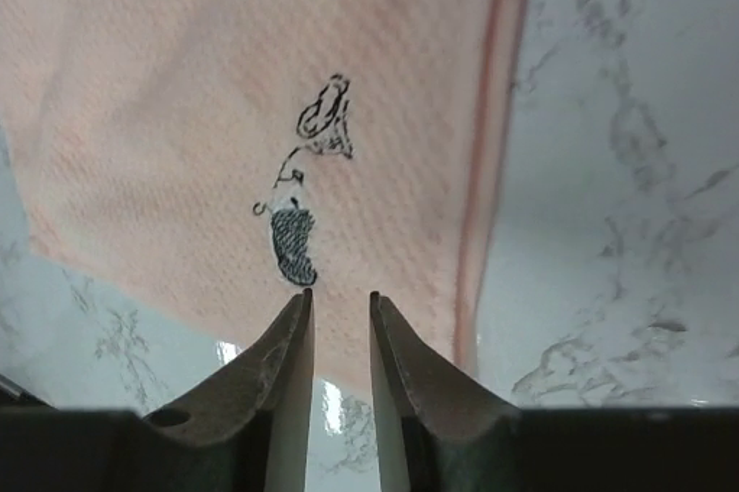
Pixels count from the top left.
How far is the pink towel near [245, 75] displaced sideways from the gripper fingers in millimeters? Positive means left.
+31
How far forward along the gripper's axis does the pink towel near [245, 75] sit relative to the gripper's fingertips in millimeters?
80
